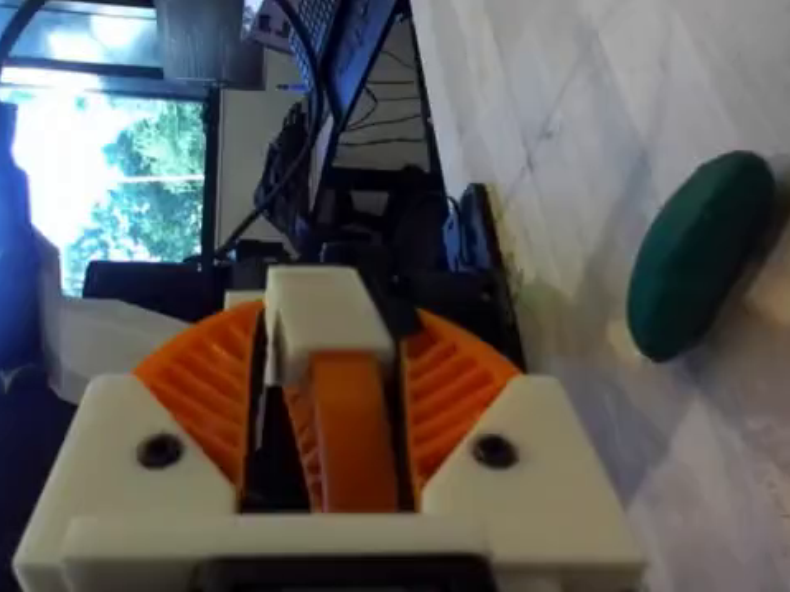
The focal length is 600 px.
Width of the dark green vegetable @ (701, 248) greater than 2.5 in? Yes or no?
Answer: no
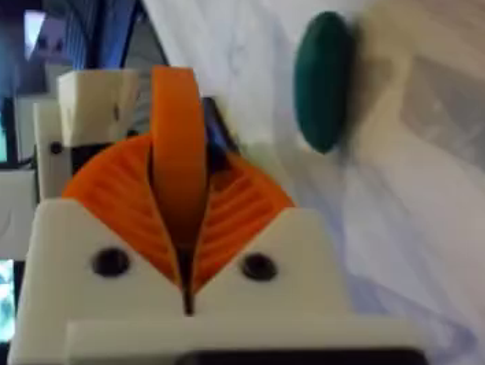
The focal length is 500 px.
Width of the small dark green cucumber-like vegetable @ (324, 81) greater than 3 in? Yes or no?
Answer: no
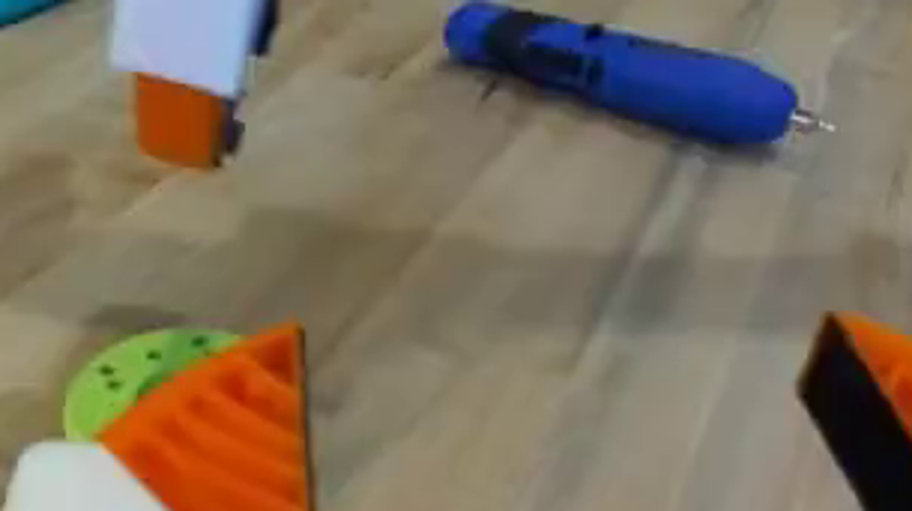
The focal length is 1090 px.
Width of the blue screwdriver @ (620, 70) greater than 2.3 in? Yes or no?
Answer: no
